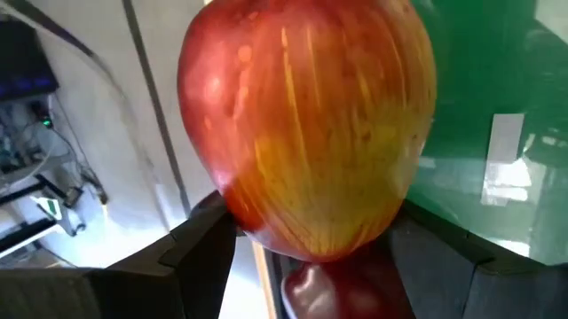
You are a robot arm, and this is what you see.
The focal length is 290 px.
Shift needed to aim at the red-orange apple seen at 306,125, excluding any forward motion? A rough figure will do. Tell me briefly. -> Correction is 1 centimeter to the left and 4 centimeters up.
